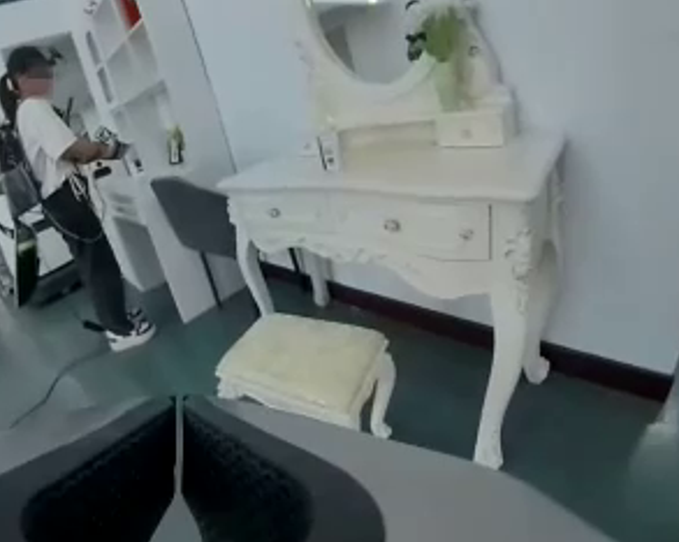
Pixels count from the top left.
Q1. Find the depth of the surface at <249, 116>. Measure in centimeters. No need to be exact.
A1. ~152 cm

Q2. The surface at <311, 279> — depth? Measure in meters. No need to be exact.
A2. ~1.84 m

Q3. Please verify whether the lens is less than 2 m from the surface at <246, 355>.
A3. yes

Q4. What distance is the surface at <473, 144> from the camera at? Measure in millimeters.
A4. ~901 mm

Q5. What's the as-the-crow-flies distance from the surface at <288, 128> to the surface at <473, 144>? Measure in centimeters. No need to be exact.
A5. ~81 cm

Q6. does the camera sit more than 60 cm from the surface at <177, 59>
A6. yes

